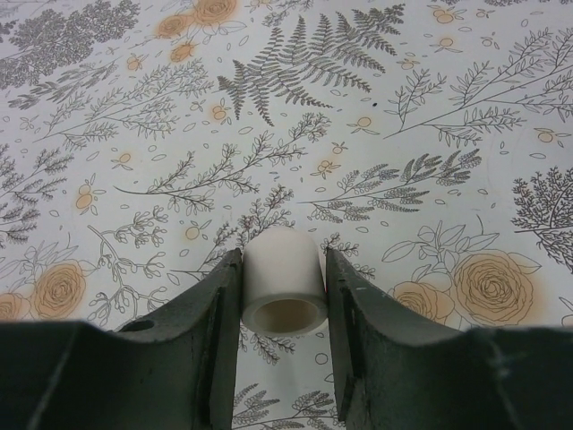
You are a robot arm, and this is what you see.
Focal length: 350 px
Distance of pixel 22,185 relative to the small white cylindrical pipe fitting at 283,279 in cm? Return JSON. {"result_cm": 25.5}
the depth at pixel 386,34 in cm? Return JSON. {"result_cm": 26.2}
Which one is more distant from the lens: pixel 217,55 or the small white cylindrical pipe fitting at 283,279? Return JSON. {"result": "pixel 217,55"}
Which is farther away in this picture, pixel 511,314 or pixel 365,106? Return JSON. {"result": "pixel 365,106"}
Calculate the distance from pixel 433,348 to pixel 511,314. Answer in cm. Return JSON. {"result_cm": 16.3}
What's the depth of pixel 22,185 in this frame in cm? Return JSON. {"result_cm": 27.1}
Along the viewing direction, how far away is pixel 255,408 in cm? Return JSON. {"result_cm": 17.8}
